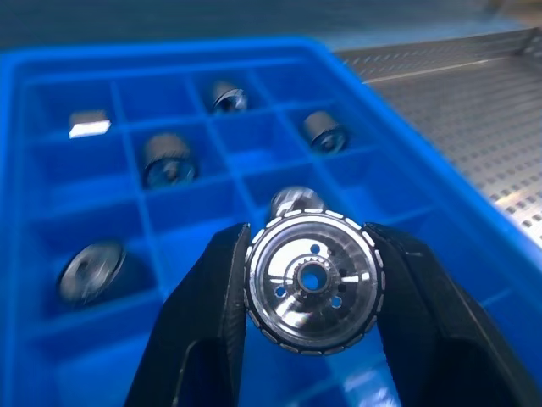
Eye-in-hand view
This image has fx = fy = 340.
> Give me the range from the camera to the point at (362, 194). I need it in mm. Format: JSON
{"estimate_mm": 231}
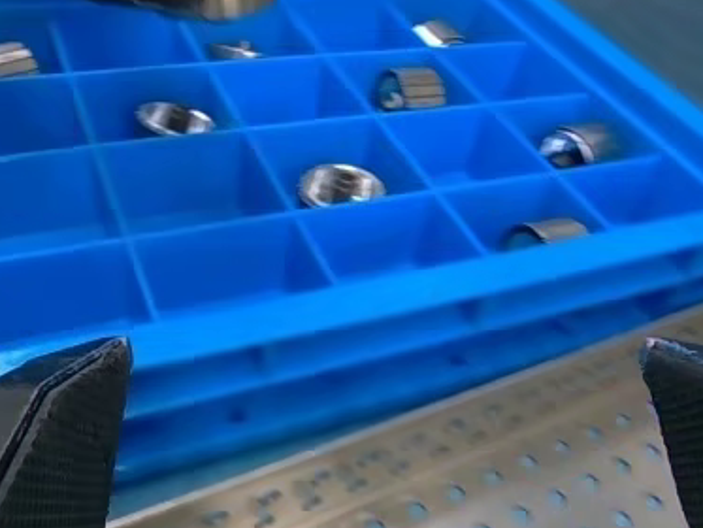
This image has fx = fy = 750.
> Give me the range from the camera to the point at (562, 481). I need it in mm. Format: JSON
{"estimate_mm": 217}
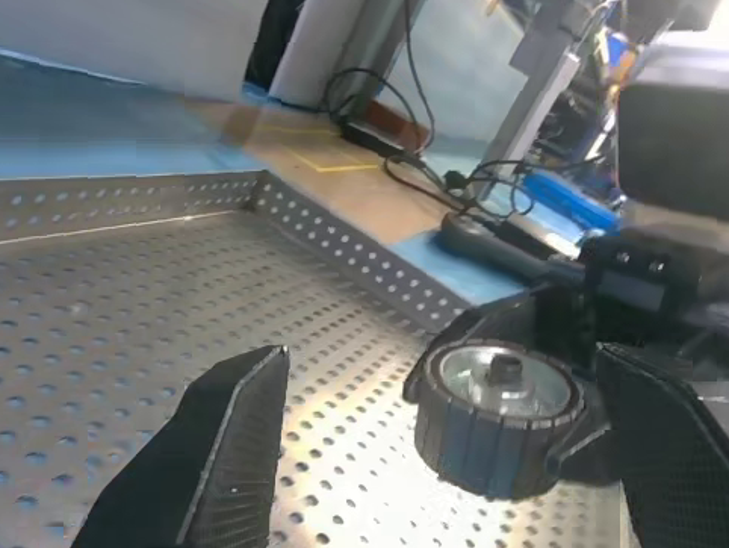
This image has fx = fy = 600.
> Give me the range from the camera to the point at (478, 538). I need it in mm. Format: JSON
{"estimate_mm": 289}
